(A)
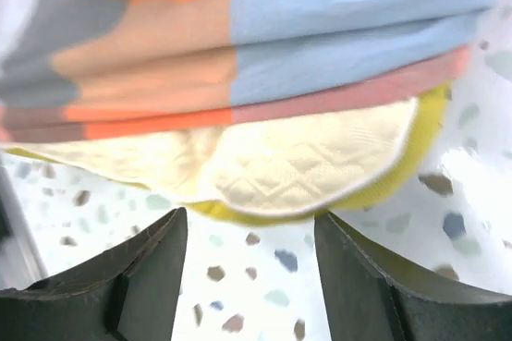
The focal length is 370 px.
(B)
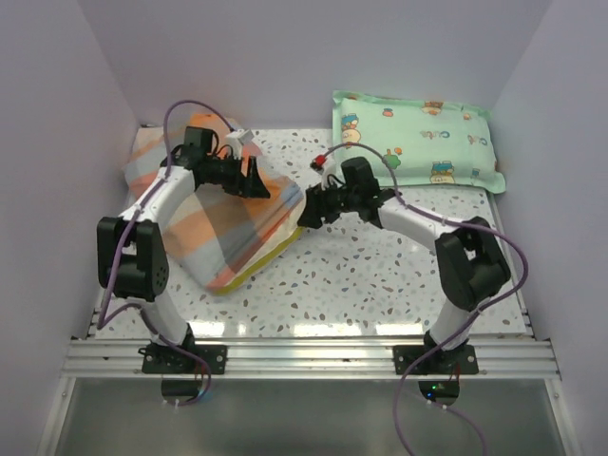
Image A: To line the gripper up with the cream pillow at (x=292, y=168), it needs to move 1.7 centimetres right.
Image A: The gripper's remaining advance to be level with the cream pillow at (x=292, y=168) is 1.0 centimetres.
